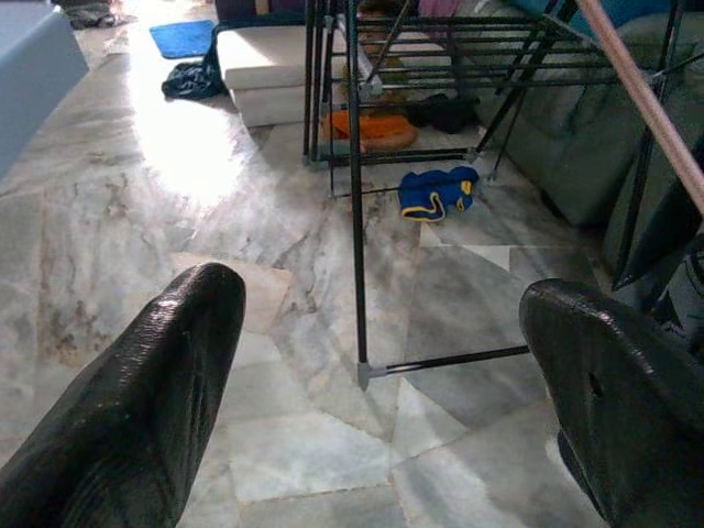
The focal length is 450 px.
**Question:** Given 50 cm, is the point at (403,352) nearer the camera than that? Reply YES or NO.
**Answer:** NO

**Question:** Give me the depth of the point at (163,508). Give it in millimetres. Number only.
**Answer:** 68

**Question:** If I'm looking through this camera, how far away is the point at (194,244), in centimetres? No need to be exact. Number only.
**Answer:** 116

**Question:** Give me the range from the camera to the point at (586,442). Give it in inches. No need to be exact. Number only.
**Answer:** 3

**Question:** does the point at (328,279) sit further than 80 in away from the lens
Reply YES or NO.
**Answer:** NO

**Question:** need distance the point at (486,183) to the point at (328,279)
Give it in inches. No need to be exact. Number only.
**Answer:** 25

